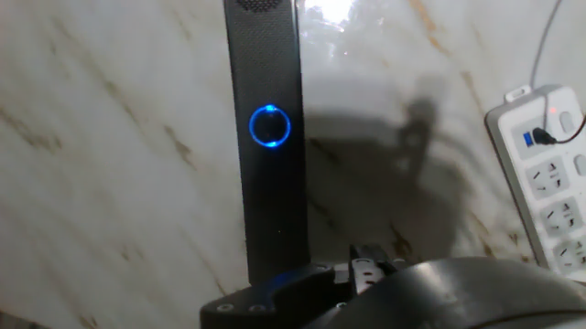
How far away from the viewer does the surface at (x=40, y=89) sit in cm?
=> 42.1
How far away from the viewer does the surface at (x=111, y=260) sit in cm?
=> 46.8
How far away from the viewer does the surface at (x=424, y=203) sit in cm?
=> 42.9
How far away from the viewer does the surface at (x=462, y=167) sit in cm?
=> 41.7
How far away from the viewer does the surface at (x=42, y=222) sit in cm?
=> 46.1
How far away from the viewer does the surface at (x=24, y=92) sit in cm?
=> 42.4
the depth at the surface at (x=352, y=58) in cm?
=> 39.5
